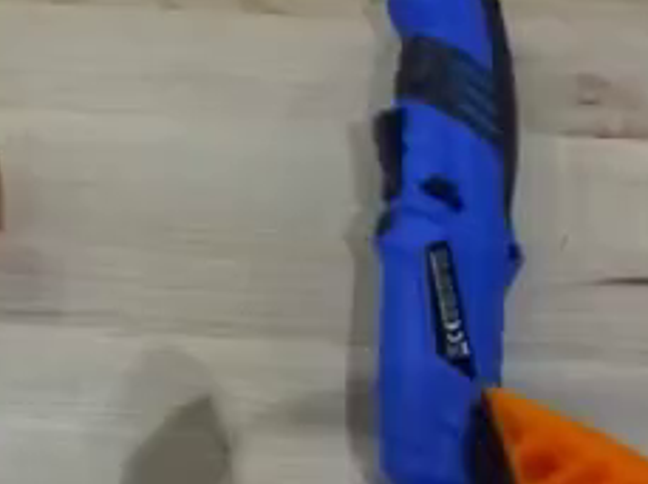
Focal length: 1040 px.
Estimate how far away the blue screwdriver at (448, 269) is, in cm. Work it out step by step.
True size: about 4.9 cm
Opposite edges: (382, 270), (515, 269)
Apparent size = sqrt((515 - 382)^2 + (270 - 269)^2) = 133 px
Distance from the camera = focal length * true size / apparent size = 1040 * 4.9 / 133 = 38.3 cm
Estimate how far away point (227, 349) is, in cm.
42.3
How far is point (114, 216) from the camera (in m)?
0.429
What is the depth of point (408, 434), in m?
0.377
